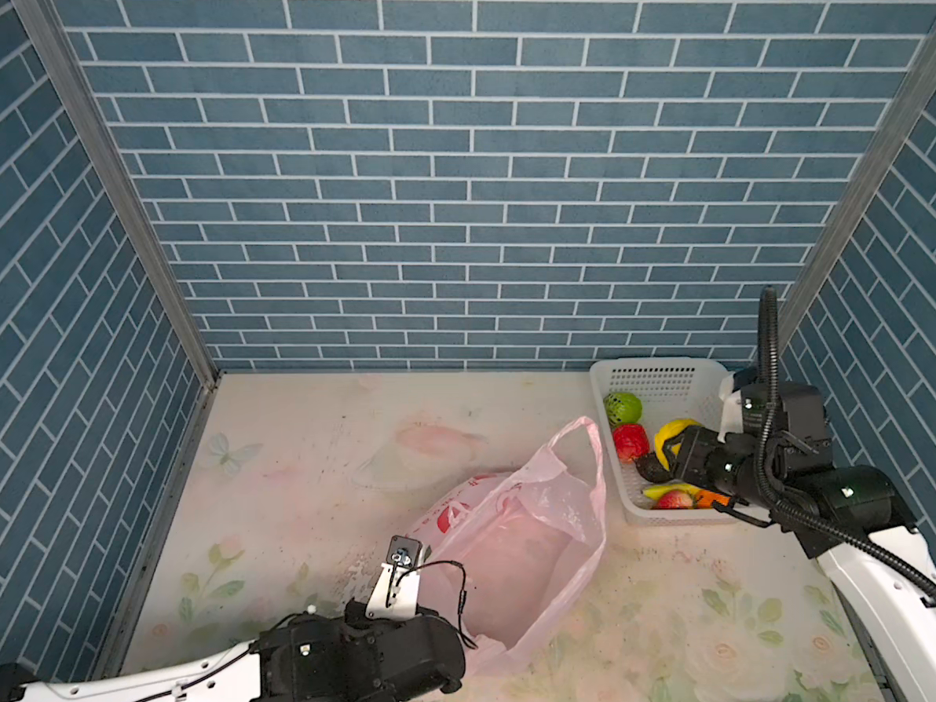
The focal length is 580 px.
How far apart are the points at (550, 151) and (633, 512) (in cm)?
58.5
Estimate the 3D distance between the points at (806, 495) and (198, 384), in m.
1.173
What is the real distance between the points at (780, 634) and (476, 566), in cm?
48.2
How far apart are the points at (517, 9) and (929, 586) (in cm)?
79.5
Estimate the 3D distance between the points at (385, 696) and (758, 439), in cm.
41.9
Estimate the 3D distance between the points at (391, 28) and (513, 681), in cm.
92.9
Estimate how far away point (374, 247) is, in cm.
104.6
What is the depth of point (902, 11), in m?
0.775
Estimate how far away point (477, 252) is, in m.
1.050
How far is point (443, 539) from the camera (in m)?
0.752
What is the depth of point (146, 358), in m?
1.054
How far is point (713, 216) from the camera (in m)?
1.003
